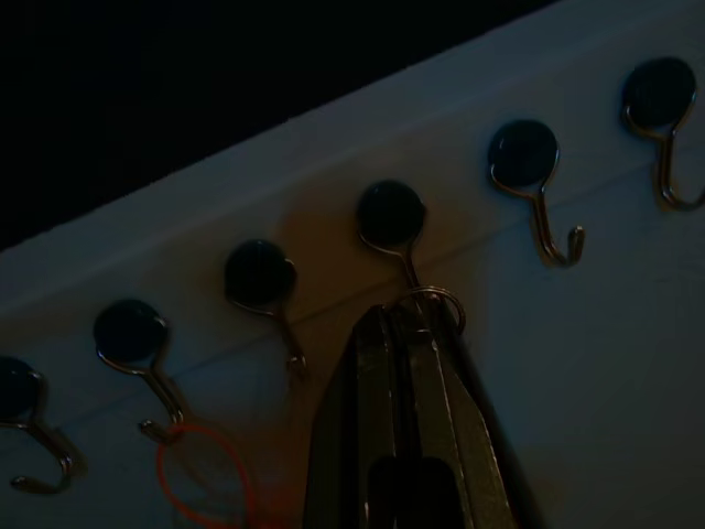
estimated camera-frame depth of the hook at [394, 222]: 119 mm.
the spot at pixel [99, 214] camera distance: 119 mm.
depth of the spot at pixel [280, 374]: 122 mm.
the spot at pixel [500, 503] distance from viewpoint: 61 mm.
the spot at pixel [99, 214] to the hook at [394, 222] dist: 80 mm.
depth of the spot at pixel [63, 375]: 117 mm.
